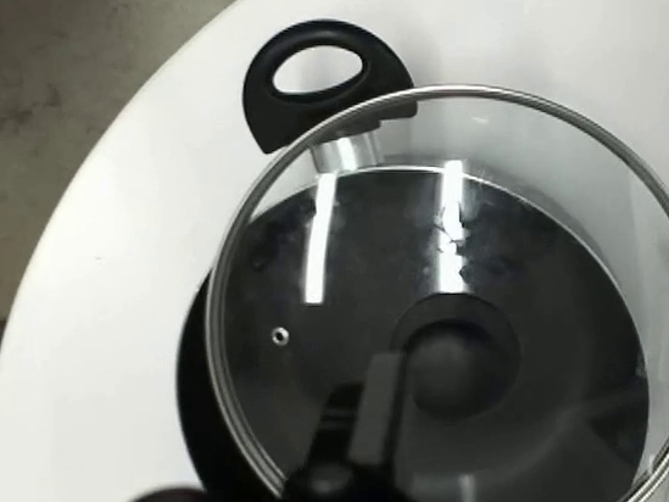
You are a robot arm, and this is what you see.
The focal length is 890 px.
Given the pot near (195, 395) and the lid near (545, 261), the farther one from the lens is the pot.
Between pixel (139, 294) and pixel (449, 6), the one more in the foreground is pixel (449, 6).
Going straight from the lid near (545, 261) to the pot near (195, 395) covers 20.1 centimeters.
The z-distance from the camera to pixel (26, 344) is 63.5 centimeters.
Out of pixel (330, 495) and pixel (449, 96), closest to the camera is pixel (330, 495).
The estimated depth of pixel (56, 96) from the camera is 138.1 centimeters.
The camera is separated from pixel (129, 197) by 59.2 centimeters.
